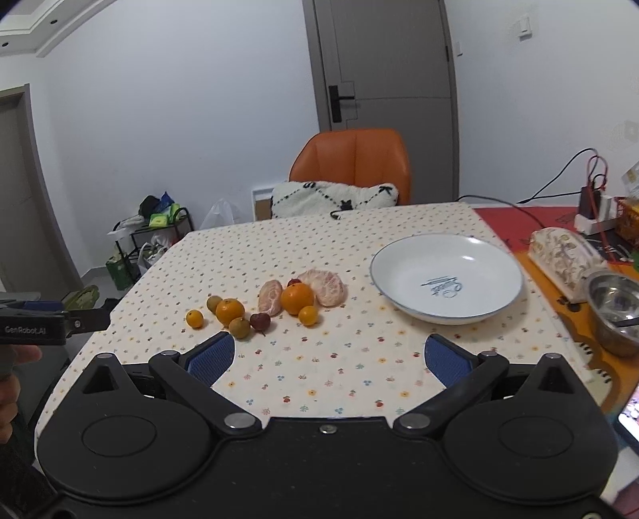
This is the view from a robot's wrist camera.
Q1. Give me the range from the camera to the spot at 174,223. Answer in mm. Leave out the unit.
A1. 1782

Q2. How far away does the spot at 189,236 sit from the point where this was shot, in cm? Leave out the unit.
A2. 70.0

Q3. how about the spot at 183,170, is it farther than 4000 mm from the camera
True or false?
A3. False.

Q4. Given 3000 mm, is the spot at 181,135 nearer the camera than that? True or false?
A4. True.

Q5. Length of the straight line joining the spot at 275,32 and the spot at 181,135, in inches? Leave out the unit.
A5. 35.9

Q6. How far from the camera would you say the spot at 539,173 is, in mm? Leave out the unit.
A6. 916

